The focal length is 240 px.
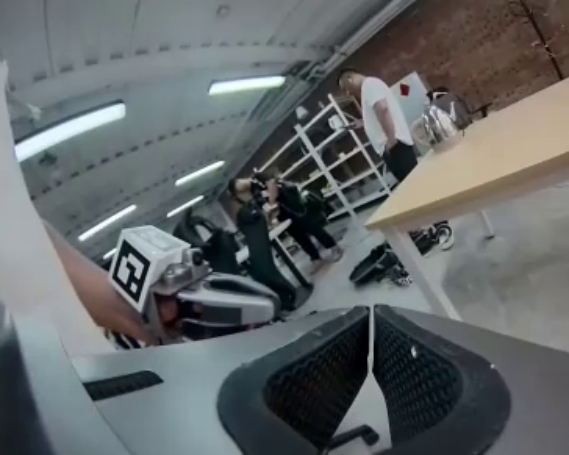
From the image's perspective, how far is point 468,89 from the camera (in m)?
2.159

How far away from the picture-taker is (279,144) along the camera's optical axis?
4.994 m

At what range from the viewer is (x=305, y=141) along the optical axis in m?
3.908

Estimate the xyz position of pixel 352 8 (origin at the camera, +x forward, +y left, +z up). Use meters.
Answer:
(2.312, -0.679, 2.933)

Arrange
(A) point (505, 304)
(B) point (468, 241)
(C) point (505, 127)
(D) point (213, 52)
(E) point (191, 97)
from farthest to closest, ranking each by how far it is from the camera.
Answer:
(E) point (191, 97) → (D) point (213, 52) → (B) point (468, 241) → (A) point (505, 304) → (C) point (505, 127)

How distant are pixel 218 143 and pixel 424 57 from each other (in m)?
4.152

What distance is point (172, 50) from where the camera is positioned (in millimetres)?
2052

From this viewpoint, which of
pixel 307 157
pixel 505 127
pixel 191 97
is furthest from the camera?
pixel 307 157

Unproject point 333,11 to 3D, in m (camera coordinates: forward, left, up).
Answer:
(2.300, -0.417, 2.765)

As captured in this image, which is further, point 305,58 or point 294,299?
point 305,58

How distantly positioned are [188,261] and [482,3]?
12.564 ft

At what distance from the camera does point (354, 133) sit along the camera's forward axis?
10.618 feet

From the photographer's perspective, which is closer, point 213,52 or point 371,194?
point 213,52

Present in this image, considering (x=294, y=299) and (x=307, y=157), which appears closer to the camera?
(x=294, y=299)

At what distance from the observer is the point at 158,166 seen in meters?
4.415

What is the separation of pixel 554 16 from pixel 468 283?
131.25 inches

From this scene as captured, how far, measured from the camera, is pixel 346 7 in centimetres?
225.5

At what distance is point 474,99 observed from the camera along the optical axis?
2.164 metres

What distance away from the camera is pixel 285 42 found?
269.9cm

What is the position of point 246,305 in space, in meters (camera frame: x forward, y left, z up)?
(0.241, 0.039, -0.076)

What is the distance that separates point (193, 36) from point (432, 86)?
305.8 cm

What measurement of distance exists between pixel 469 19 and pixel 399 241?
3417 millimetres

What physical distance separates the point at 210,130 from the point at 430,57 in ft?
12.477
